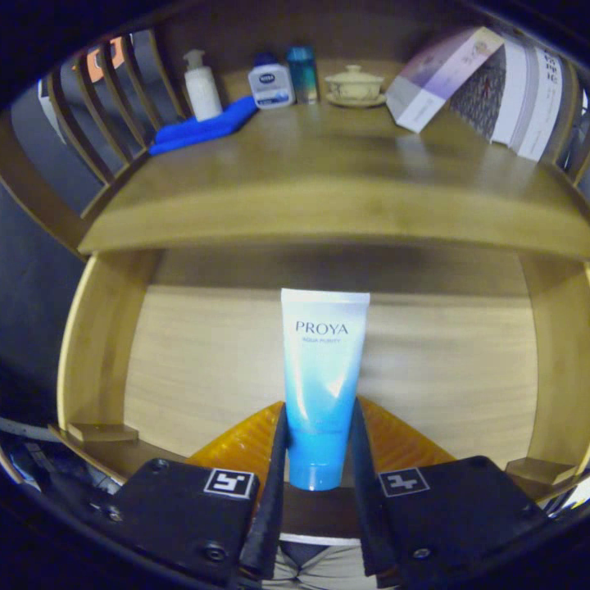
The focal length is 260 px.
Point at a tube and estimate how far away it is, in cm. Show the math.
Position in the image: (320, 378)
Edge pixels: (285, 388), (356, 392)
Size in the image = sqrt((356 - 285)^2 + (392 - 388)^2) = 71 px
Actual size: about 3.4 cm
Depth = focal length * actual size / size in the image = 260 * 3.4 / 71 = 12.5 cm
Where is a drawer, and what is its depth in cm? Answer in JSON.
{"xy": [102, 343], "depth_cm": 21.4}
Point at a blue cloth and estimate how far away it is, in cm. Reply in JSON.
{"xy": [201, 130], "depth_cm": 24.8}
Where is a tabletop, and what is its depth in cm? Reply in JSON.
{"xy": [333, 197], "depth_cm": 17.8}
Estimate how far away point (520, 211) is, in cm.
16.2
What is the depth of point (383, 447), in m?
0.085
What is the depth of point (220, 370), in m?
0.256
